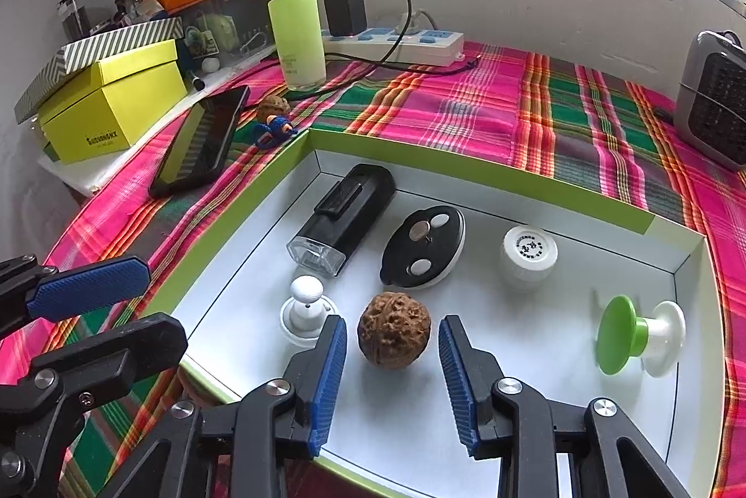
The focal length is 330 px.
When the green-and-white knob near (x=635, y=333) is moved over to the black oval case near (x=425, y=248), does it end up farther from the camera or closer to it?

farther

Is the green-and-white knob near (x=635, y=333) on the right-hand or left-hand side of the small white knob near (x=308, y=312) in this picture?

right

Would moving the white cap near (x=529, y=251) left or right bring it to the horizontal centre of the image?

left

In the wrist camera's frame, what's the left/right, up/down and forward/back translation from the brown walnut near (x=393, y=336) to the black oval case near (x=425, y=248)? [centimetres] No need to be exact. Positive means right and down and forward.

(1, -3, 3)

Does the brown walnut near (x=393, y=336) measure under 4 centimetres across?

yes

Considering only the image's vertical axis, to reach the white cap near (x=529, y=251), which way does the brown walnut near (x=393, y=336) need to move?

up

Image-space vertical direction needed to move the green-and-white knob near (x=635, y=333) onto the white cap near (x=529, y=251): up or down?

up

